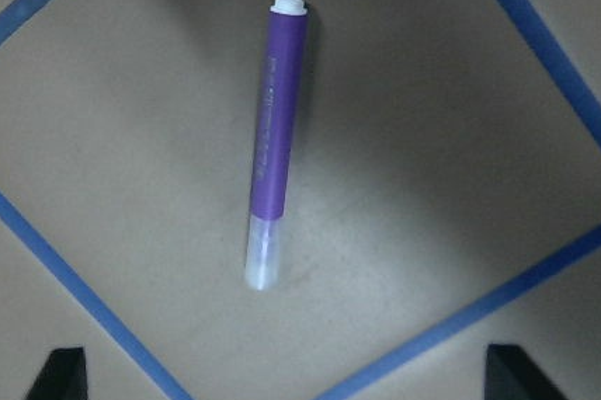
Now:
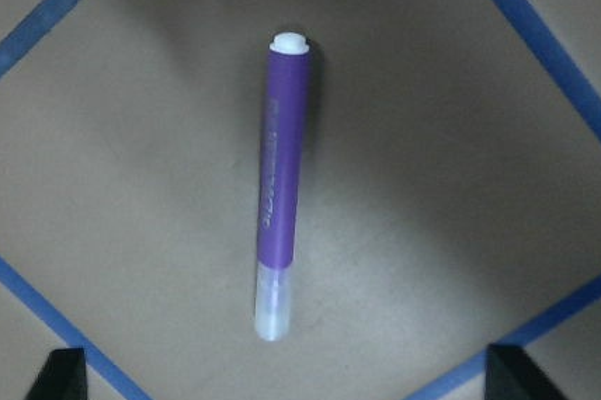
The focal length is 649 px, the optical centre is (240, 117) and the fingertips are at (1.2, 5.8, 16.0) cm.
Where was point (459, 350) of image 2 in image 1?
[437, 309]
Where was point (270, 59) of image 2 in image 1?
[270, 19]
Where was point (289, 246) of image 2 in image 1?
[281, 199]
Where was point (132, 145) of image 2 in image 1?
[137, 99]
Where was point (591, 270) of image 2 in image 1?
[564, 236]
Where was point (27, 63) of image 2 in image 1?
[43, 16]
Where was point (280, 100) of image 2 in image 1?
[278, 58]
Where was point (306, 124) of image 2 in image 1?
[301, 85]
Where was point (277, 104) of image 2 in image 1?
[275, 62]
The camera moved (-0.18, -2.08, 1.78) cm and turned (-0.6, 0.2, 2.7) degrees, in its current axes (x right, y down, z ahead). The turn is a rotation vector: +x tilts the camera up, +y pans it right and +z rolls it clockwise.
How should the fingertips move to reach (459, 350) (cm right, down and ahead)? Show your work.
In image 1: (437, 309)
Lens distortion: small
With the camera's turn undone = (437, 309) rotated by (0.6, -0.2, -2.7) degrees = (443, 292)
Disparity in y = 292 - 350 = -58 px
Pixels from centre = 292 - 117 = 175 px
Depth = (focal length * move down - pixels from centre * move ahead) / disparity = (649 * (-2.08) - 175 * 1.78) / (-58) = (-1349.92 - 311.5) / (-58) = -1661.42 / (-58) = 28.6 cm
Right of the camera = (x - centre x) * depth / focal length = (459 - 240) * 28.6 / 649 = 9.7 cm
Down from the camera = (y - centre y) * depth / focal length = (350 - 117) * 28.6 / 649 = 10.3 cm
Offset = (right, down, depth) - fingertips = (9.7, 10.3, 28.6) - (1.2, 5.8, 16.0) = (8.5, 4.5, 12.6) cm
Between the fingers? no
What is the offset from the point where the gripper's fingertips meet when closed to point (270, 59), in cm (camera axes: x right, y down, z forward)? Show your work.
In image 1: (270, 19)
Lens distortion: small
With the camera's turn undone = (270, 19) rotated by (0.6, -0.2, -2.7) degrees = (263, 11)
Disparity in y = 11 - 59 = -48 px
Pixels from centre = 11 - 117 = -106 px
Depth = (focal length * move down - pixels from centre * move ahead) / disparity = (649 * (-2.08) - (-106) * 1.78) / (-48) = (-1349.92 - (-188.68)) / (-48) = -1161.24 / (-48) = 24.2 cm
Right of the camera = (x - centre x) * depth / focal length = (270 - 240) * 24.2 / 649 = 1.1 cm
Down from the camera = (y - centre y) * depth / focal length = (59 - 117) * 24.2 / 649 = -2.2 cm
Offset = (right, down, depth) - fingertips = (1.1, -2.2, 24.2) - (1.2, 5.8, 16.0) = (-0.1, -8.0, 8.2) cm
Between the fingers? no
